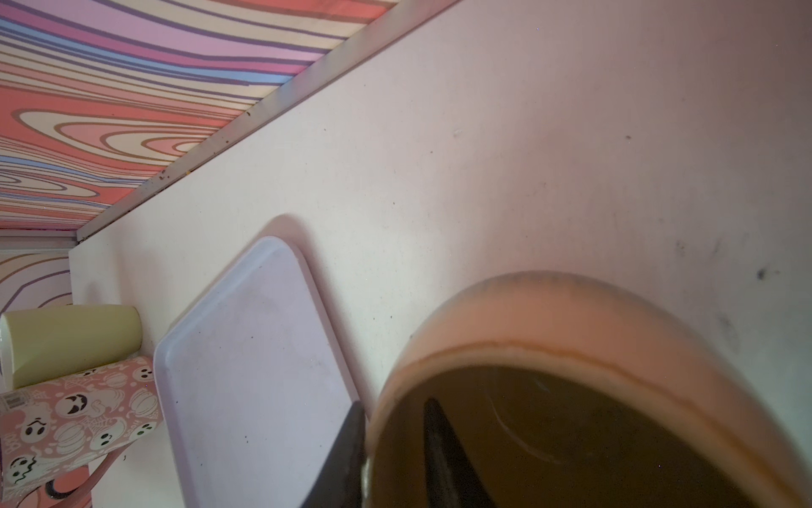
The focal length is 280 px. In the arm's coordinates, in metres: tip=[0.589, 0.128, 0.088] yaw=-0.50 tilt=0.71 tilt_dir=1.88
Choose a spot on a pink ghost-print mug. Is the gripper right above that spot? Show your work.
Pink ghost-print mug: pixel (69, 418)
Spot straight below the gripper: (454, 352)
Offset right in the image ≈ -0.348 m
Offset up in the image ≈ -0.097 m
Image right, in the arm's axes = (cos(yaw), sin(yaw)) = (cos(-0.50), sin(-0.50)) = (0.878, -0.479)
Image up, in the arm's axes = (-sin(yaw), cos(yaw)) = (0.479, 0.878)
Move = offset right × image right + offset up × image up = -0.348 × (0.878, -0.479) + (-0.097) × (0.479, 0.878) = (-0.352, 0.082) m
Goal = tip + move = (0.589, 0.128) + (-0.352, 0.082) = (0.237, 0.210) m
Distance to move = √((-0.352)² + 0.082²) = 0.361 m
Lined up (within 0.02 m)? 0.361 ≥ 0.02, so no
